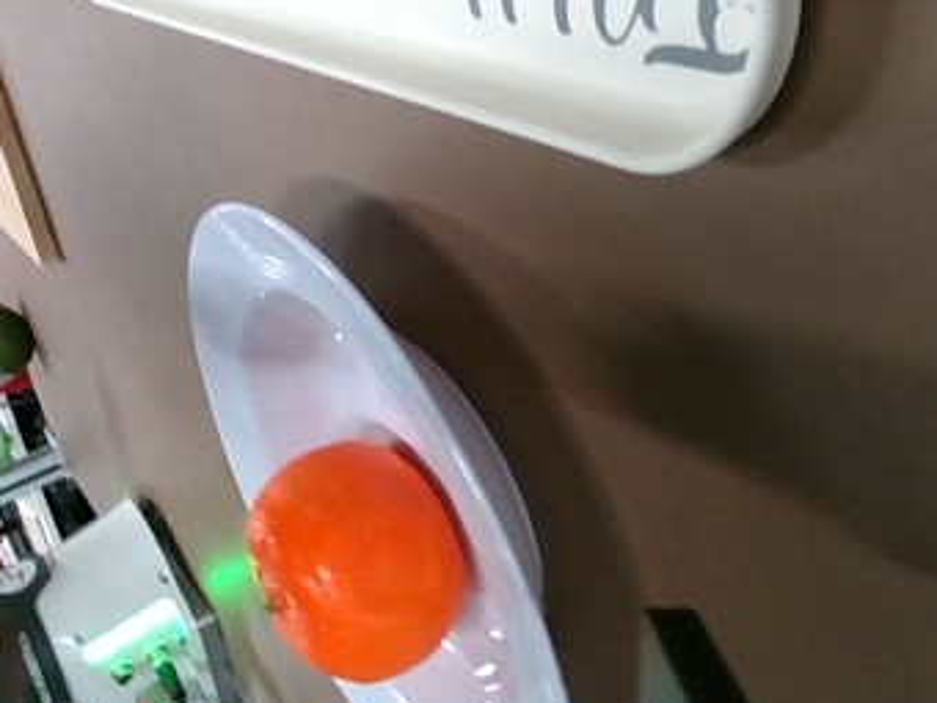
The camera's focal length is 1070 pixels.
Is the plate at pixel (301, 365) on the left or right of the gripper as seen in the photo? left
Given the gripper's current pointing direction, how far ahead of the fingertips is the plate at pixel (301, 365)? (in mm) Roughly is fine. 208
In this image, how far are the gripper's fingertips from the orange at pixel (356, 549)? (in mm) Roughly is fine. 147
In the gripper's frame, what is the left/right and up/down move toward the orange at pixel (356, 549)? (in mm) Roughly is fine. 1 to the left / 47 down
